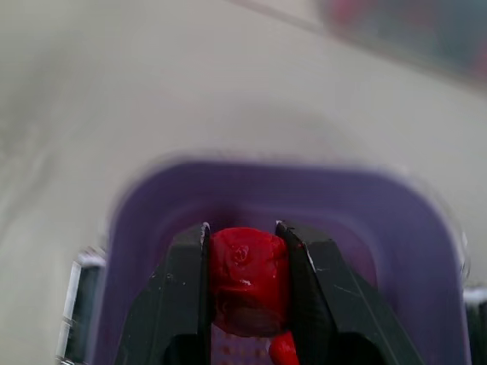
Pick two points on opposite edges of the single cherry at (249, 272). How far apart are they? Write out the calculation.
True size ≈ 2.7 cm
Endpoints: (249, 228), (249, 337)
Size in pixels = 337 - 228 = 109 px
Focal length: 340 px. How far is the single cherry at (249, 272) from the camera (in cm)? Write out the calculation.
Distance from the camera = focal length · true size / size in pixels = 340 · 2.7 / 109 = 8.4 cm
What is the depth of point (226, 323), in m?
0.083
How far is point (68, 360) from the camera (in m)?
0.125
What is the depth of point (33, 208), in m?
0.221
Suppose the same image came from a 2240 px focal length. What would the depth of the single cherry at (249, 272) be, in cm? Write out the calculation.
Distance from the camera = focal length · true size / size in pixels = 2240 · 2.7 / 109 = 55.5 cm
